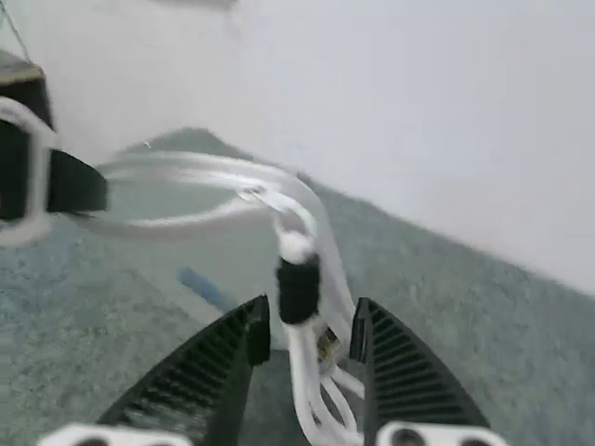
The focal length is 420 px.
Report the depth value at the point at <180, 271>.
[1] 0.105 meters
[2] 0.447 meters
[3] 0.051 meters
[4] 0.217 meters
2
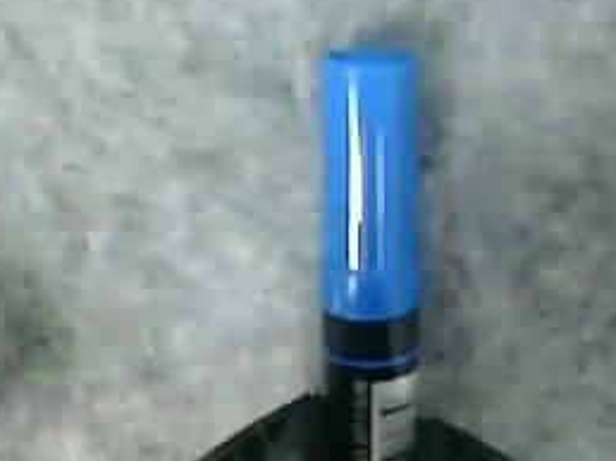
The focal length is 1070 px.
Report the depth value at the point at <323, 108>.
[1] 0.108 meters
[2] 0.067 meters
1
